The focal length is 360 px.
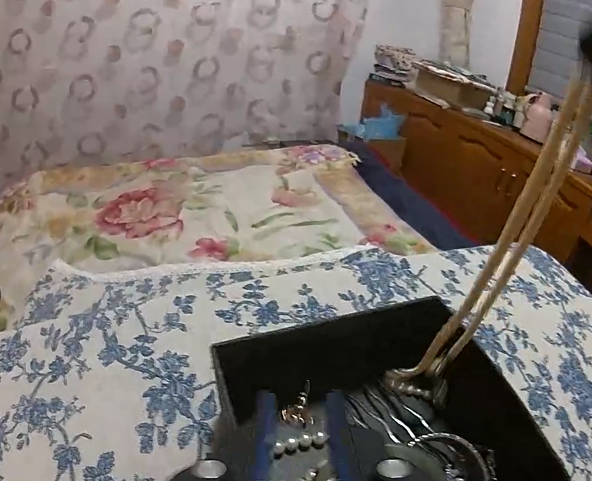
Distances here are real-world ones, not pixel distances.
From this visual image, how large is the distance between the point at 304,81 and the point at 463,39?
974 mm

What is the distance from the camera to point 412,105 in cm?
174.8

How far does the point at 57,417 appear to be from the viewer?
0.515 feet

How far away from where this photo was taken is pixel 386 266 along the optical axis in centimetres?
30.7

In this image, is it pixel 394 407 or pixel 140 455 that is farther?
pixel 394 407

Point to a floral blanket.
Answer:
(186, 213)

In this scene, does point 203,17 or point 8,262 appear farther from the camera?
point 203,17

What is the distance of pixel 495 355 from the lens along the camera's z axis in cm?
22.9

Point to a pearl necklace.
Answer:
[302, 445]

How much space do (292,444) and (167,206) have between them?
0.888 m

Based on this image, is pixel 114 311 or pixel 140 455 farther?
pixel 114 311

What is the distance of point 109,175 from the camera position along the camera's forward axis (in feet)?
3.602

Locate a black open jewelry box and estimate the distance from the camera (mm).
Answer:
(359,341), 178 mm

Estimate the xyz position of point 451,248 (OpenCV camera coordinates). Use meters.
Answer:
(0.407, 0.007, 0.880)

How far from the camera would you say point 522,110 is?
139.2 centimetres

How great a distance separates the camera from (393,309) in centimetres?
17.9

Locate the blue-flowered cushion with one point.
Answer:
(70, 382)

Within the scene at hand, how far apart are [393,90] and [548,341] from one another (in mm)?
1910

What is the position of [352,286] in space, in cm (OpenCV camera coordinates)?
(4.5, 3.6, 27.9)

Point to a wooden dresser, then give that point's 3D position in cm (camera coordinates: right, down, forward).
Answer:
(504, 168), at (85.8, -34.2, 129.1)

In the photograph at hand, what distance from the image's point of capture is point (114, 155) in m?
1.732

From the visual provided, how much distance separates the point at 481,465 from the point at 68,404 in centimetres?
23.6
